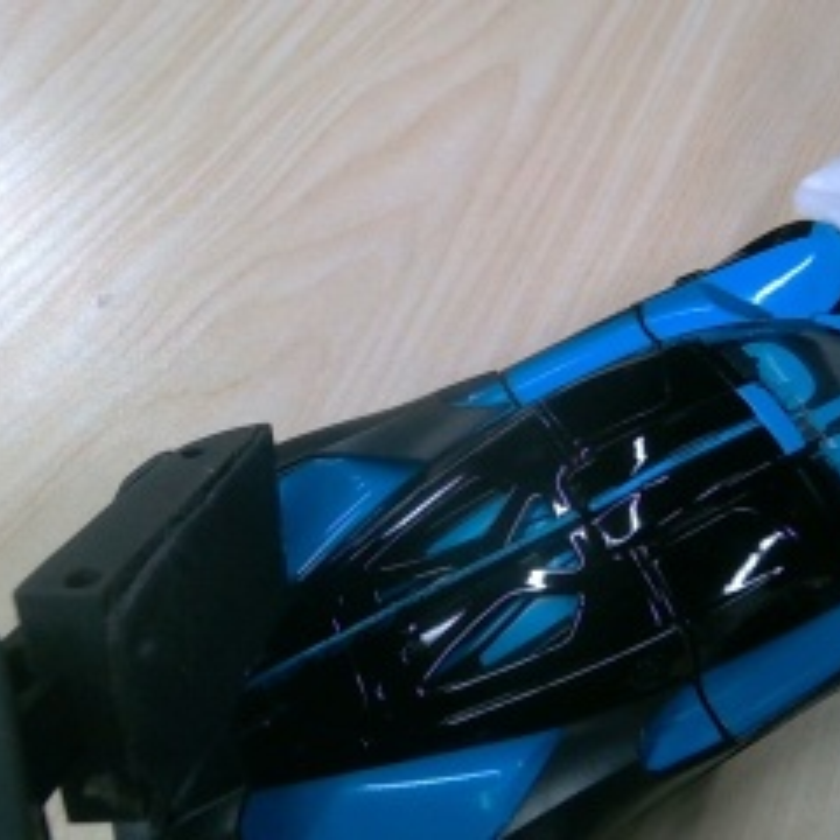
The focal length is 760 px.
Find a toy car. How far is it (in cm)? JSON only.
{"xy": [582, 533], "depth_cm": 9.3}
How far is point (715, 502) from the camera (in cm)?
9.5
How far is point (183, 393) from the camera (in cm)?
14.4
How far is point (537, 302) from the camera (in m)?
0.154
